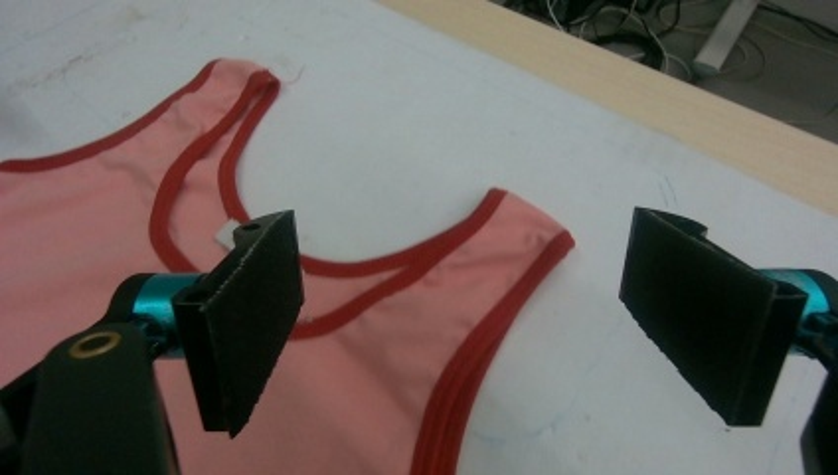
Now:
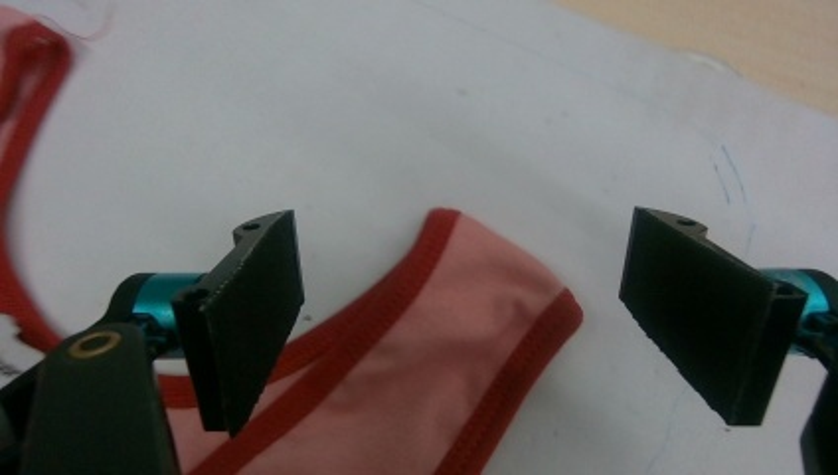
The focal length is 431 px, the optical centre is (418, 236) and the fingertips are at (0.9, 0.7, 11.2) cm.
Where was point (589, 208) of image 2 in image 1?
[584, 199]
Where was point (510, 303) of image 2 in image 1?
[534, 236]
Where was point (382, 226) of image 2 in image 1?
[459, 195]
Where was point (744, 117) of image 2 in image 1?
[679, 163]
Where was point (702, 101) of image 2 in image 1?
[656, 153]
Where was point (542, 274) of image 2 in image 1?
[554, 224]
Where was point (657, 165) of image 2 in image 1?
[626, 183]
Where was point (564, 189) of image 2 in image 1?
[570, 188]
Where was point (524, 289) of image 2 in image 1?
[543, 230]
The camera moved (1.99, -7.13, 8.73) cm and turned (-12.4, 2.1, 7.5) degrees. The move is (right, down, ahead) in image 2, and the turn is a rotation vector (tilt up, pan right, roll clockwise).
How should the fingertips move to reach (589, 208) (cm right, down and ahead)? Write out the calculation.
Same point in image 1: (584, 199)
Lens distortion: small
With the camera's turn undone = (584, 199) rotated by (12.4, -2.1, -7.5) degrees = (561, 82)
Disparity in y = 82 - 208 = -126 px
Pixels from centre = 82 - 236 = -154 px
Depth = (focal length × move down - pixels from centre × move ahead) / disparity = (431 × (-7.13) - (-154) × 8.73) / (-126) = (-3073.03 - (-1344.42)) / (-126) = -1728.61 / (-126) = 13.7 cm
Right of the camera = (x - centre x) × depth / focal length = (589 - 418) × 13.7 / 431 = 5.4 cm
Down from the camera = (y - centre y) × depth / focal length = (208 - 236) × 13.7 / 431 = -0.9 cm
Offset = (right, down, depth) - fingertips = (5.4, -0.9, 13.7) - (0.9, 0.7, 11.2) = (4.5, -1.6, 2.5) cm
Is that point where the fingertips would close? no
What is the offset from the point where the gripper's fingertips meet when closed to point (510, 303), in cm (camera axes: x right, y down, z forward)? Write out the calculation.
Same point in image 1: (534, 236)
Lens distortion: small
With the camera's turn undone = (534, 236) rotated by (12.4, -2.1, -7.5) degrees = (513, 127)
Disparity in y = 127 - 303 = -176 px
Pixels from centre = 127 - 236 = -109 px
Depth = (focal length × move down - pixels from centre × move ahead) / disparity = (431 × (-7.13) - (-109) × 8.73) / (-176) = (-3073.03 - (-951.57)) / (-176) = -2121.46 / (-176) = 12.1 cm
Right of the camera = (x - centre x) × depth / focal length = (510 - 418) × 12.1 / 431 = 2.6 cm
Down from the camera = (y - centre y) × depth / focal length = (303 - 236) × 12.1 / 431 = 1.9 cm
Offset = (right, down, depth) - fingertips = (2.6, 1.9, 12.1) - (0.9, 0.7, 11.2) = (1.7, 1.2, 0.9) cm
Is that point where the fingertips would close? maybe
